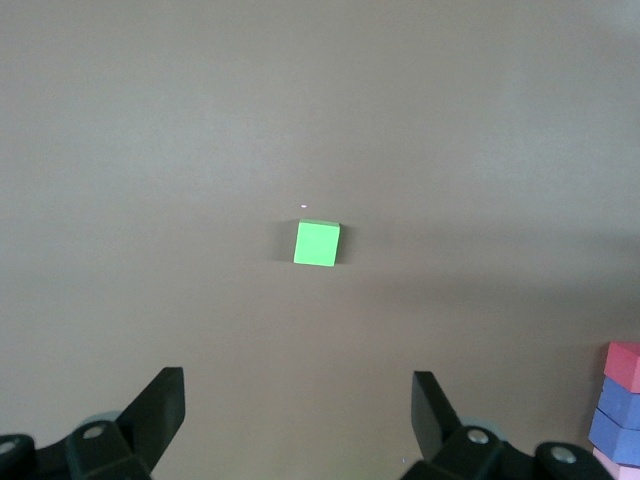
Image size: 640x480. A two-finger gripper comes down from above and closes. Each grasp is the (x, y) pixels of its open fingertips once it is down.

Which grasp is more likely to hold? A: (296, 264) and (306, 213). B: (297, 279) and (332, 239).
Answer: A

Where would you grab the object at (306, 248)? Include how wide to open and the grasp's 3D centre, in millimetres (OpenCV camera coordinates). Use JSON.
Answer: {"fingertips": [[291, 238], [342, 244]], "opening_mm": 80, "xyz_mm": [-9, -4, 597]}

